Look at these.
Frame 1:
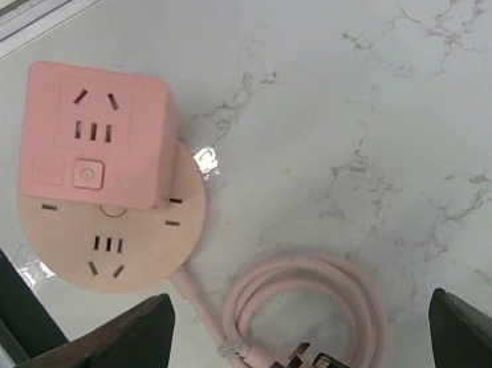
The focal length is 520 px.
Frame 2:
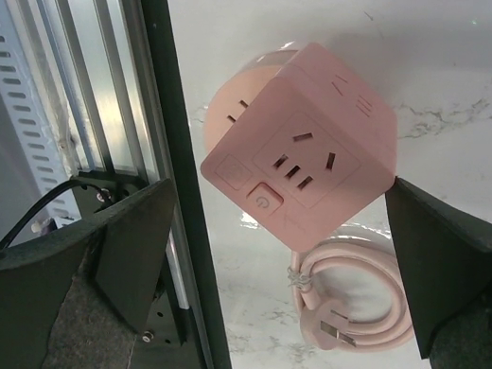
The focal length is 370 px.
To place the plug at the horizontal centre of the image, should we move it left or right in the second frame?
left

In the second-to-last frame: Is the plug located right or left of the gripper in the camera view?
left

